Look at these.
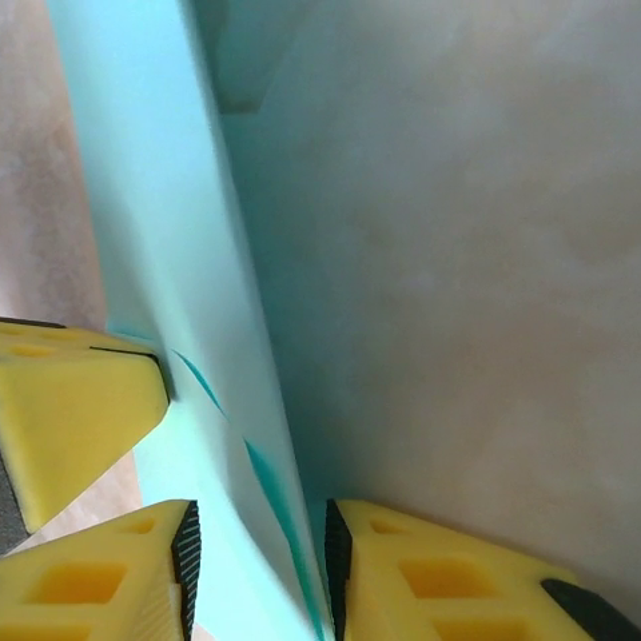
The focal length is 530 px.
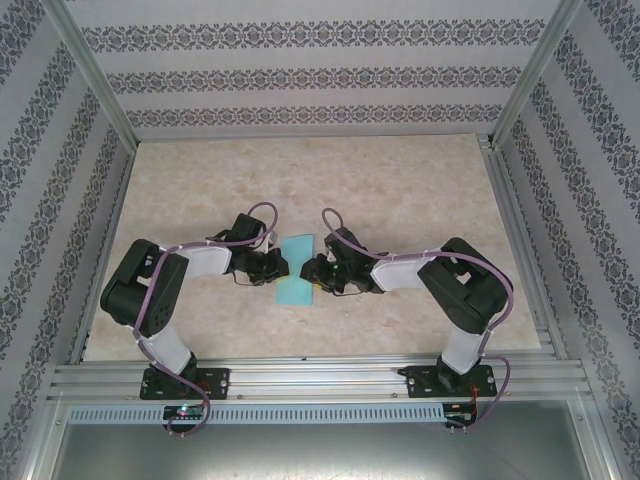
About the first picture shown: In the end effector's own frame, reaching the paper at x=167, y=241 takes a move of 2 centimetres to the left, 4 centimetres up and 4 centimetres forward.
